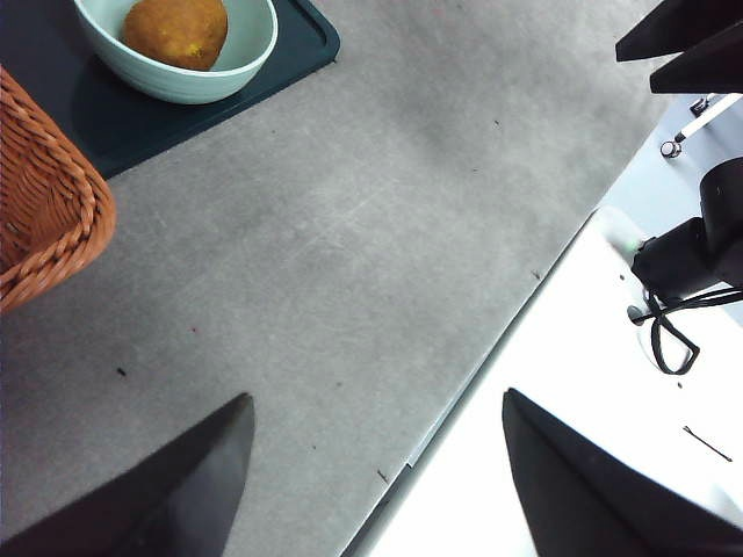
Which way, and how far, should the hand shift sideways to be centered on the bowl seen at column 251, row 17 (mm)?

90 to the left

wrist cam: the bowl above or below the jaws' center line, how far
Give it in mm.

112 up

How far ahead of the fingertips is the bowl, measured along the gripper's pointing direction (mm)? Digits only.

298

